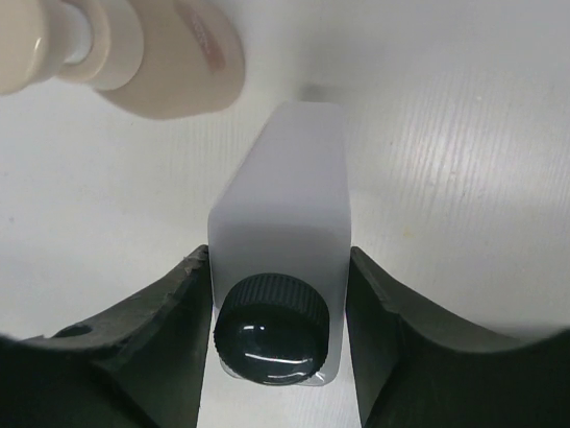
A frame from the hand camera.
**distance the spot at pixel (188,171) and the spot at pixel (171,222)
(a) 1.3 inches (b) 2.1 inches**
(b) 2.1 inches

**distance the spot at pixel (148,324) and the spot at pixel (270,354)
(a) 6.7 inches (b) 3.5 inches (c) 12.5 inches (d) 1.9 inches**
(d) 1.9 inches

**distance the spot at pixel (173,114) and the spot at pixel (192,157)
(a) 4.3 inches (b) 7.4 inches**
(a) 4.3 inches

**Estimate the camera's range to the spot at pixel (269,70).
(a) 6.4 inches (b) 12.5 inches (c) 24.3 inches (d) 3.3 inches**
(b) 12.5 inches

